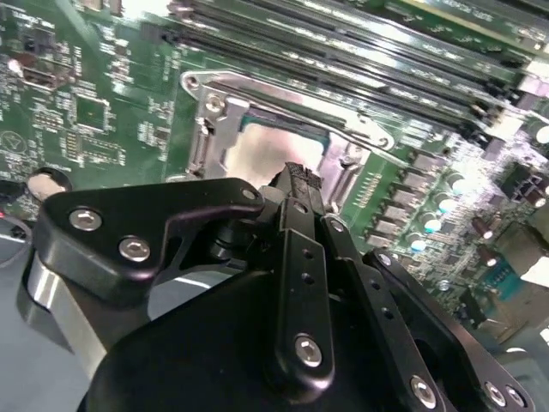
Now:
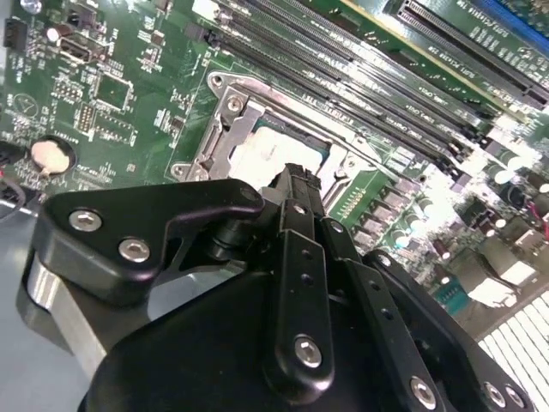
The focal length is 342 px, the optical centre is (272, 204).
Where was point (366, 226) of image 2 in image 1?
[388, 213]
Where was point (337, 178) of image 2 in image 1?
[345, 166]
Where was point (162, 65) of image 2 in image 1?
[133, 76]
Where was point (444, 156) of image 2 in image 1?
[468, 121]
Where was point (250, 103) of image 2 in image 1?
[231, 100]
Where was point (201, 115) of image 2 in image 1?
[184, 122]
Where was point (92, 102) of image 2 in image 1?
[74, 128]
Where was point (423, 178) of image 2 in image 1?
[446, 150]
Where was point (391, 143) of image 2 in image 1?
[401, 117]
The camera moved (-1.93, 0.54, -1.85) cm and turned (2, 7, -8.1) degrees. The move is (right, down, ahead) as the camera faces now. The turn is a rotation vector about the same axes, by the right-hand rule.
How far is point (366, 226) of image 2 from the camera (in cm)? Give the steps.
Match in image 1: (388, 213)
Lens distortion: small
Corrected for the turn = (388, 213) rotated by (-2, -7, 8.1) degrees = (340, 237)
Parallax in x = 340 - 366 = -26 px
Pixels from centre = 340 - 272 = 68 px
Depth = (focal length * move right - pixels from centre * move ahead) / parallax = (342 * (-1.93) - 68 * (-1.85)) / (-26) = (-660.06 - (-125.8)) / (-26) = -534.26 / (-26) = 20.5 cm
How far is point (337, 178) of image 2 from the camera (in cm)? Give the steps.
Match in image 1: (345, 166)
Lens distortion: small
Corrected for the turn = (345, 166) rotated by (-2, -7, 8.1) degrees = (306, 186)
Parallax in x = 306 - 337 = -31 px
Pixels from centre = 306 - 272 = 34 px
Depth = (focal length * move right - pixels from centre * move ahead) / parallax = (342 * (-1.93) - 34 * (-1.85)) / (-31) = (-660.06 - (-62.9)) / (-31) = -597.16 / (-31) = 19.3 cm
